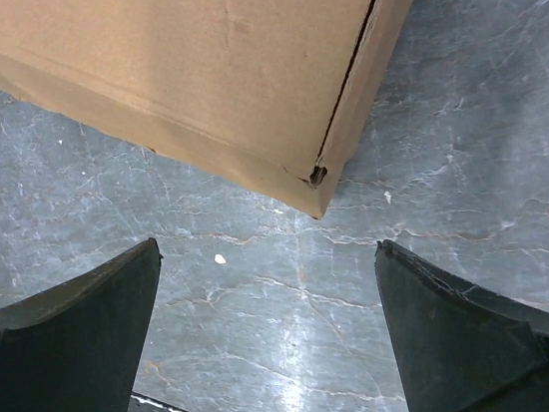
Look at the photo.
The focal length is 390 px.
What's the distance from my viewpoint to the spot at (122, 111)?
Answer: 160 millimeters.
What's the distance from my viewpoint to the spot at (167, 243)?
Answer: 257 millimeters.
What's the distance from my viewpoint to the spot at (533, 339)?
Answer: 61 millimeters.
What's the distance from my viewpoint to the spot at (536, 36)?
Answer: 148 millimeters.
What's the distance from my viewpoint to the spot at (337, 61)?
Answer: 119 millimeters.
What's the distance from my viewpoint to the spot at (211, 337)?
Answer: 273 millimeters.
How far does the spot at (180, 385) sit from the spot at (337, 61)?
Answer: 280 millimeters.
What distance separates the spot at (180, 385) from the camera?
Answer: 305 millimeters.
